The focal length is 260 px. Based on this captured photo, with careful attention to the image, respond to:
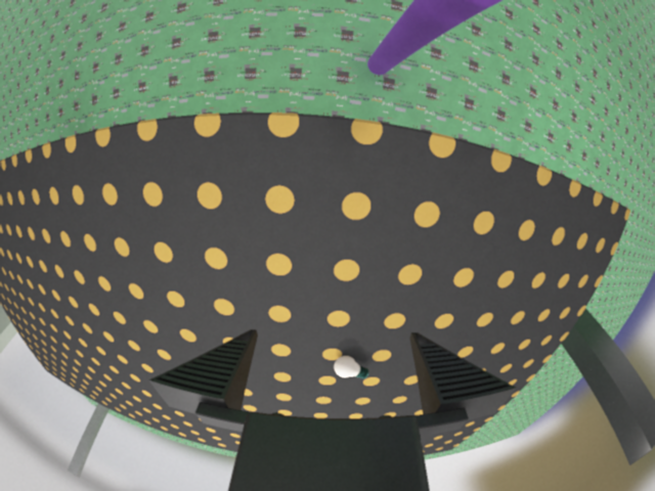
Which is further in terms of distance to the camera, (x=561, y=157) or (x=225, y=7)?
(x=561, y=157)

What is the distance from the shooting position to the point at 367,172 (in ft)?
0.589

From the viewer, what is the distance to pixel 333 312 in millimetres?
242

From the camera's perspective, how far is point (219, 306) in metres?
0.241

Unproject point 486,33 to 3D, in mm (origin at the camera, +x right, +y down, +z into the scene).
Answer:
(702, -937, 704)

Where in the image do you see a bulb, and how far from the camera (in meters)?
(350, 367), 0.255 meters

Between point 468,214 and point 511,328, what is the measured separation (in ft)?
0.644

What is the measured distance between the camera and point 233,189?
185 mm

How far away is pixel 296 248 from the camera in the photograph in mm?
209

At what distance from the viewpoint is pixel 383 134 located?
0.546 feet

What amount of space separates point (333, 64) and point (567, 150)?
4.362ft

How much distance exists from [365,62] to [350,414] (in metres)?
1.100

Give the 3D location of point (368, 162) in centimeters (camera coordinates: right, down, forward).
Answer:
(3.0, -6.0, 17.6)

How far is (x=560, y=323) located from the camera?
272mm

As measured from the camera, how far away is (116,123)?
0.881 m

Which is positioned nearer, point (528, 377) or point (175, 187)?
point (175, 187)

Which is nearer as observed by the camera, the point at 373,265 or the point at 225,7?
the point at 373,265

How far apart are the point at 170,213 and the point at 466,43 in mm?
1235
